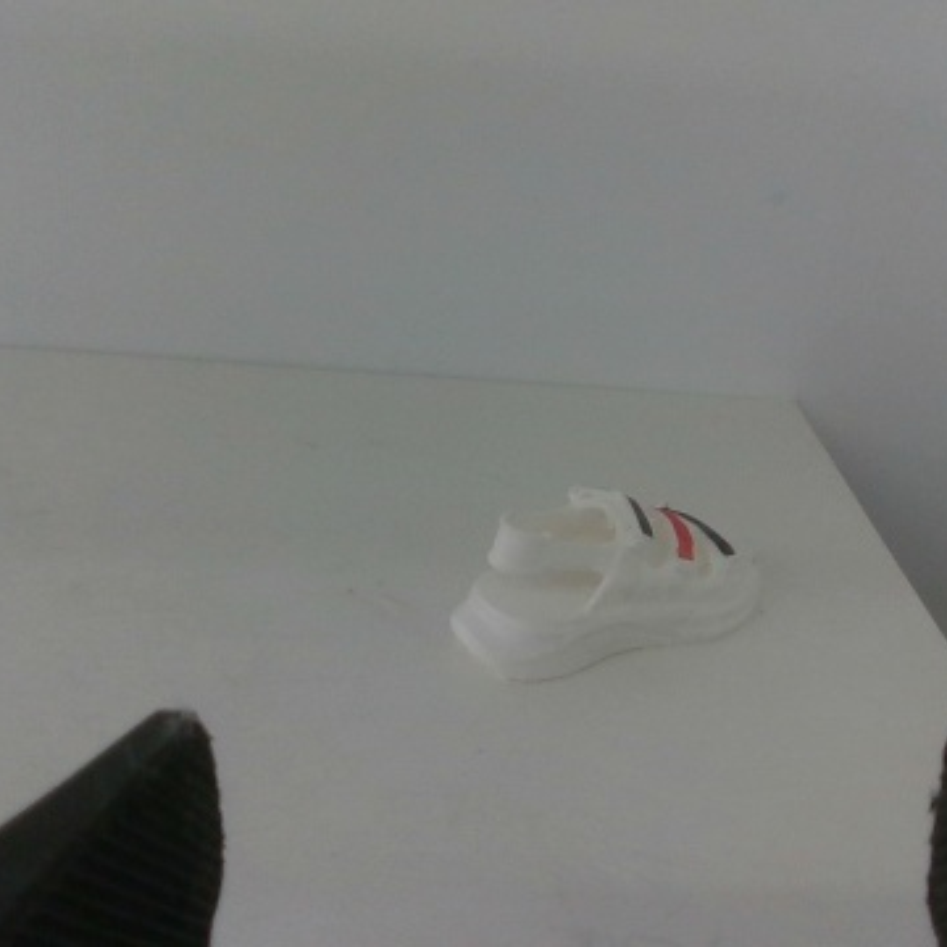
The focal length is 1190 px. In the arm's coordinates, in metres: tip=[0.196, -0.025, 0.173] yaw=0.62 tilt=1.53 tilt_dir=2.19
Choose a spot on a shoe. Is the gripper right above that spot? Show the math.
Shoe: pixel (606, 587)
Going straight down, the gripper lands: below the picture
Error right in the picture ≈ 0.033 m
Error up in the picture ≈ 0.265 m
Picture right, in the arm's axes = (cos(yaw), sin(yaw)) = (cos(0.62), sin(0.62)) = (0.814, 0.581)
Picture up, in the arm's axes = (-sin(yaw), cos(yaw)) = (-0.581, 0.814)
Move = error right × picture right + error up × picture up = 0.033 × (0.814, 0.581) + 0.265 × (-0.581, 0.814) = (-0.127, 0.235) m
New position = tip + move = (0.196, -0.025) + (-0.127, 0.235) = (0.069, 0.210) m
Distance to move = √((-0.127)² + 0.235²) = 0.267 m
Lined up (within 0.02 m)? 0.267 ≥ 0.02, so no
